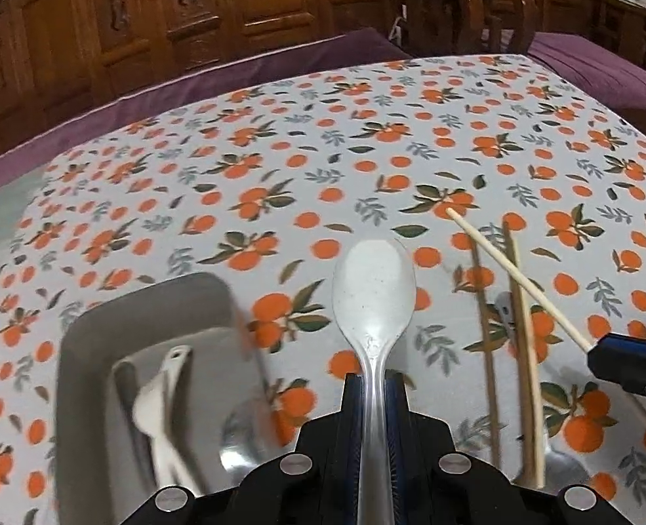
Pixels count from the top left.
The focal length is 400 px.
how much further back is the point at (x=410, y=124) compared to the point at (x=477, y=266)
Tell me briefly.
Roughly 6.2 inches farther from the camera.

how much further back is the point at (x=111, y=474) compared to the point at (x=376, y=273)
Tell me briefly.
Roughly 2.1 inches farther from the camera.

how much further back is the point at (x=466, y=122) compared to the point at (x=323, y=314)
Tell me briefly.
Roughly 6.4 inches farther from the camera.

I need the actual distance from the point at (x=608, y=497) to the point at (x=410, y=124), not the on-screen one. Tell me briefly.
Close to 16.2 inches.

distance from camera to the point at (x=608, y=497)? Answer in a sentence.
The point at (x=608, y=497) sits about 6.0 inches away.

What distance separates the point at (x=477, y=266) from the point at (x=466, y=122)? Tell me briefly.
About 9.2 inches, straight-line.

